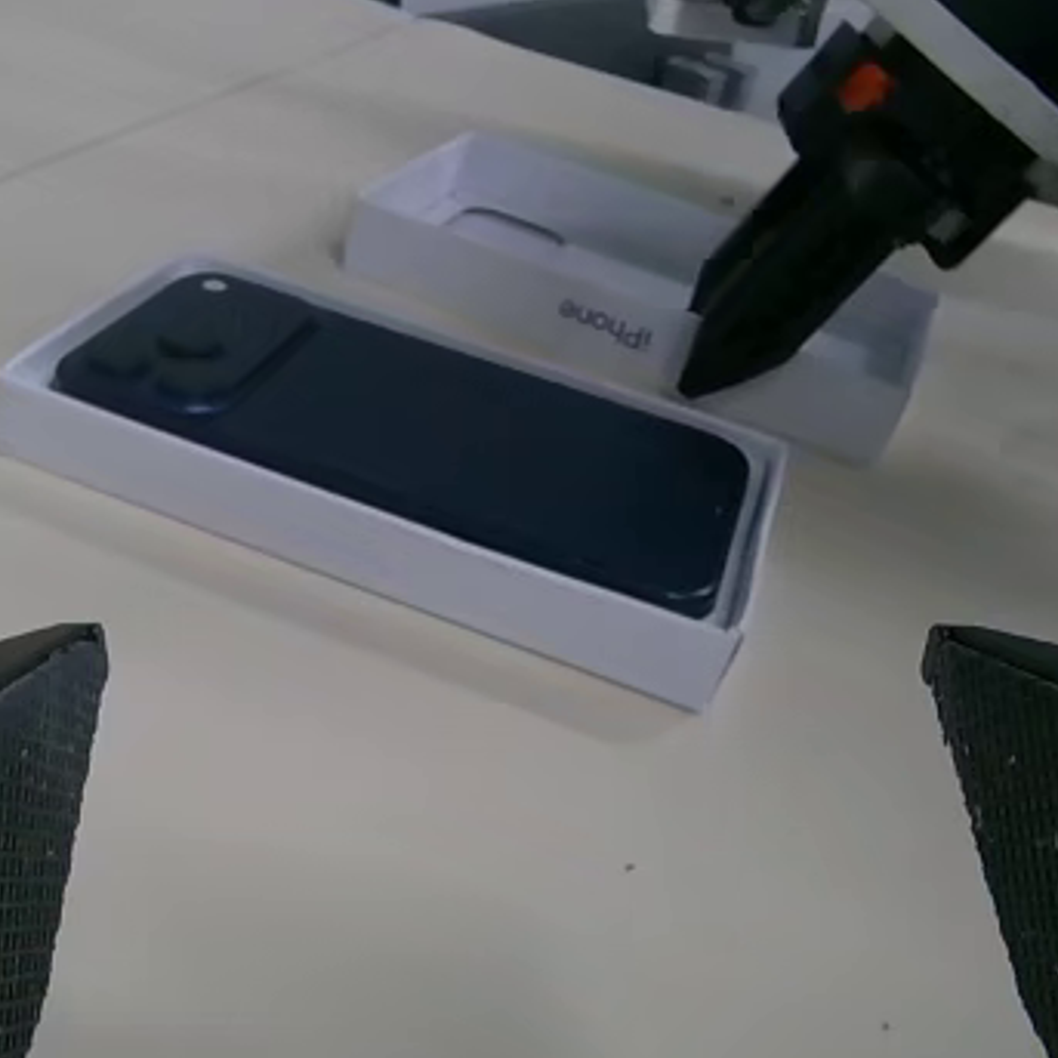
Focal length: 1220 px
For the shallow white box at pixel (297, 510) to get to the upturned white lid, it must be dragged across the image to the right.
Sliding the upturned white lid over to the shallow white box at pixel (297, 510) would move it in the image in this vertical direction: down.
